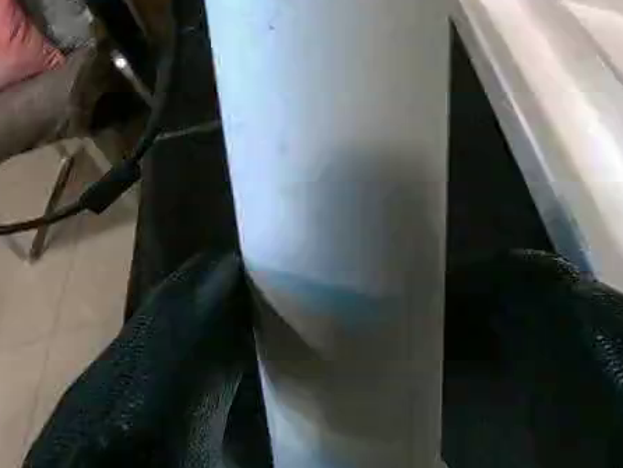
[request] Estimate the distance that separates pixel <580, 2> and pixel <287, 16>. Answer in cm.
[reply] 43.7 cm
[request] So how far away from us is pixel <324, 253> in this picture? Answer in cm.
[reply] 8.6 cm
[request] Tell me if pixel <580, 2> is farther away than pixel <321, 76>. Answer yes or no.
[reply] Yes
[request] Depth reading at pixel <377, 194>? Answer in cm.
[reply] 8.4 cm
